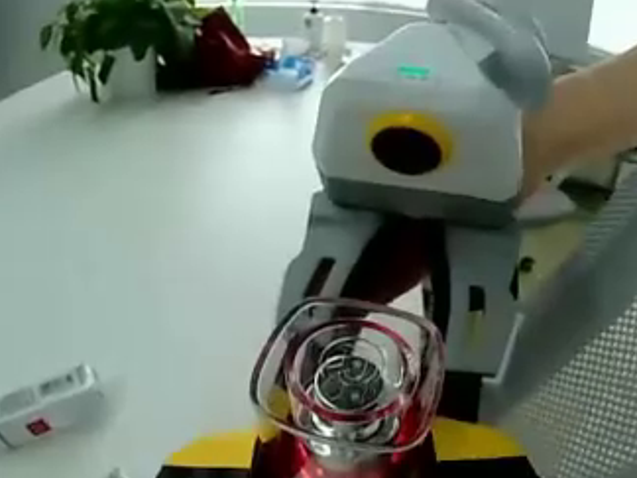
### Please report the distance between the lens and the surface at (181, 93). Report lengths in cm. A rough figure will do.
87 cm

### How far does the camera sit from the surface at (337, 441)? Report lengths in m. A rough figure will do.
0.08 m

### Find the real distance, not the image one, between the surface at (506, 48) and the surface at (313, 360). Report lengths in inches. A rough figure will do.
4 in

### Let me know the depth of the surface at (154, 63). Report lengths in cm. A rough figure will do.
85 cm

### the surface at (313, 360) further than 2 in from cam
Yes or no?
yes

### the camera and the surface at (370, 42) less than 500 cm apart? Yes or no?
yes

